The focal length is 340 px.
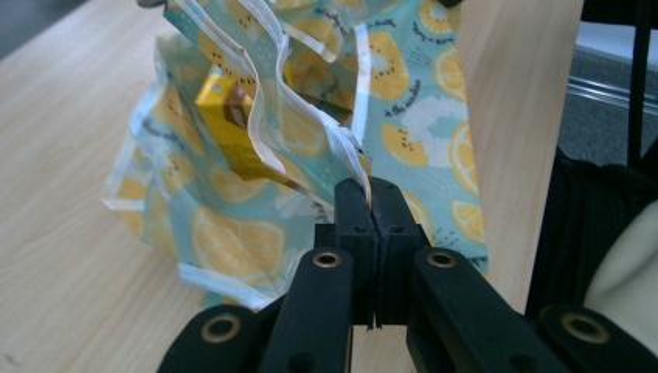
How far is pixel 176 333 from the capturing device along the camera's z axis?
0.748ft

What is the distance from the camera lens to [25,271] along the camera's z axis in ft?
0.85

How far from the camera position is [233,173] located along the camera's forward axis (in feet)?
0.77

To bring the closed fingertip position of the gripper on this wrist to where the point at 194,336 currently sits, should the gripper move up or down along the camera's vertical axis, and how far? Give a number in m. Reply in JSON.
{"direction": "down", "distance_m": 0.017}

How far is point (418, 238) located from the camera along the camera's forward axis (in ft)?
0.26

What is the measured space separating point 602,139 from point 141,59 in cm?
121.4

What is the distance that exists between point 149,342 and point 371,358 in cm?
14.9

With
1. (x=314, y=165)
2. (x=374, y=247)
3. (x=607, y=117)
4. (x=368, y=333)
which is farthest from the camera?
(x=607, y=117)

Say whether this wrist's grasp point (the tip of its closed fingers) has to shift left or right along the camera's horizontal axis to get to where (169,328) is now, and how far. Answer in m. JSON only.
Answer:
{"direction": "left", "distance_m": 0.119}

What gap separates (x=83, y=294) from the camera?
247 millimetres

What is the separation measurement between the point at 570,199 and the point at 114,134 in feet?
1.47

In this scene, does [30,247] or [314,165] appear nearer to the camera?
[314,165]

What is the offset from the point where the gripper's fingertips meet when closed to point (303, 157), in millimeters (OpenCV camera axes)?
(-20, -19, 23)

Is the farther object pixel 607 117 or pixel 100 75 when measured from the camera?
pixel 607 117

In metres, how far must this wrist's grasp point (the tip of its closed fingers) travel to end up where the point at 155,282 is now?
0.20

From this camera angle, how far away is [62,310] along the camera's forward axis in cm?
24.1

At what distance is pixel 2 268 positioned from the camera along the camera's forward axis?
262 millimetres

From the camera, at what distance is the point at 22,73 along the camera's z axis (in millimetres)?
386

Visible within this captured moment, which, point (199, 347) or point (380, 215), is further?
point (380, 215)

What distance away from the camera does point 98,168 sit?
307 millimetres

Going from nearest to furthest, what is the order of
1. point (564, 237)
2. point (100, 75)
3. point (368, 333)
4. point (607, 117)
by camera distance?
1. point (368, 333)
2. point (564, 237)
3. point (100, 75)
4. point (607, 117)

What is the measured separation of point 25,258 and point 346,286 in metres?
0.32

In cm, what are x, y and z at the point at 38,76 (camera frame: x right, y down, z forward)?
(-33.3, -12.5, 38.2)

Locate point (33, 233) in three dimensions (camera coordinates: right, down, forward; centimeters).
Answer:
(-24.4, 3.9, 27.6)

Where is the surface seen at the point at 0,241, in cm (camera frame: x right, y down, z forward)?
(-26.9, 4.5, 27.4)

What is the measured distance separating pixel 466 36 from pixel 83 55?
446 mm
